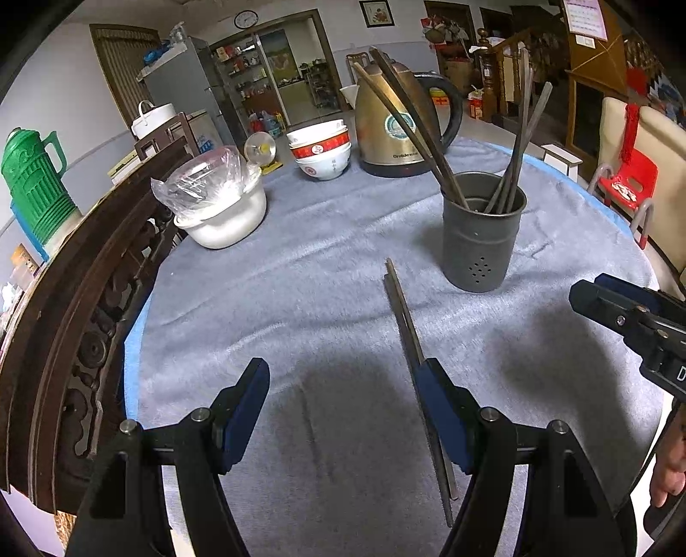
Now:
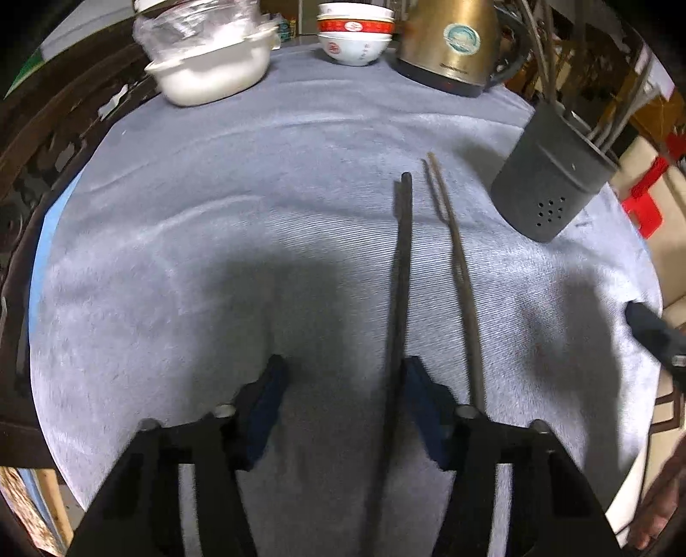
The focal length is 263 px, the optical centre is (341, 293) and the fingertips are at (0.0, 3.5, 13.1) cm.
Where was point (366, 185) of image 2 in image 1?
[351, 297]
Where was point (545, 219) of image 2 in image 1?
[479, 276]
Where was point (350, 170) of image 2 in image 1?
[340, 288]
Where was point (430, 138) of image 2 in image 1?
[395, 236]
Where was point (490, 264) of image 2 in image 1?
[440, 328]
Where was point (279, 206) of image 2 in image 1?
[300, 327]
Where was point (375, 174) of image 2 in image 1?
[356, 287]
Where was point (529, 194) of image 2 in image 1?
[461, 263]
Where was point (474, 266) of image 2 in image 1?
[428, 334]
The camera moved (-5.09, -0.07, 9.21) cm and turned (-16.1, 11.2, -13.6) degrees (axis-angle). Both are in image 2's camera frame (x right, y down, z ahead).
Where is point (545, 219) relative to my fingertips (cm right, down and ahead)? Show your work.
In image 1: (479, 276)
Lens distortion: too large to triangulate
Estimated depth ≈ 13.6 cm
Right of the camera ≈ 14.1 cm
Down from the camera ≈ -5.1 cm
From the fingertips = (right, down, depth) − fingertips = (14.1, -5.1, 13.6) − (0.0, 3.5, 13.1) = (14.1, -8.6, 0.5) cm
If I closed now, would that point be between the fingertips? no
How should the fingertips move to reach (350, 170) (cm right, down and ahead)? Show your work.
In image 1: (340, 288)
Lens distortion: small
Without the rotation = (340, 288) rotated by (16.1, -11.2, 13.6) degrees = (297, 205)
Parallax in x = 297 − 350 = -53 px
Pixels from centre = 297 − 341 = -44 px
Depth = (focal length × move right − pixels from centre × move ahead) ÷ parallax = (263 × (-5.09) − (-44) × 9.21) ÷ (-53) = (-1338.67 − (-405.24)) ÷ (-53) = -933.43 ÷ (-53) = 17.6 cm
Right of the camera ≈ 0.7 cm
Down from the camera ≈ -8.9 cm
From the fingertips = (right, down, depth) − fingertips = (0.7, -8.9, 17.6) − (0.0, 3.5, 13.1) = (0.7, -12.4, 4.5) cm
If I closed now, would that point be between the fingertips? no
